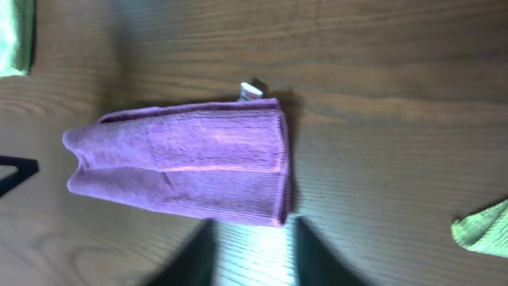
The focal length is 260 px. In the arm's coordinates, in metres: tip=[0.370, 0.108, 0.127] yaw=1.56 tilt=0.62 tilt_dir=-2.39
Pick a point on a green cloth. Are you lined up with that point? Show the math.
Green cloth: at (479, 231)
Going straight down, the gripper lands at: (324, 183)
Error right in the picture: about 0.102 m
Error up in the picture: about -0.025 m
Picture right, in the arm's axes = (cos(yaw), sin(yaw)) = (cos(1.56), sin(1.56)) = (0.011, 1.000)
Picture up, in the arm's axes = (-sin(yaw), cos(yaw)) = (-1.000, 0.011)
Move = error right * picture right + error up * picture up = 0.102 * (0.011, 1.000) + (-0.025) * (-1.000, 0.011) = (0.026, 0.102) m
Target = tip + move = (0.370, 0.108) + (0.026, 0.102) = (0.396, 0.210) m
Length of the move = sqrt(0.026^2 + 0.102^2) = 0.105 m
Lined up (within 0.02 m)? 0.105 >= 0.02, so no
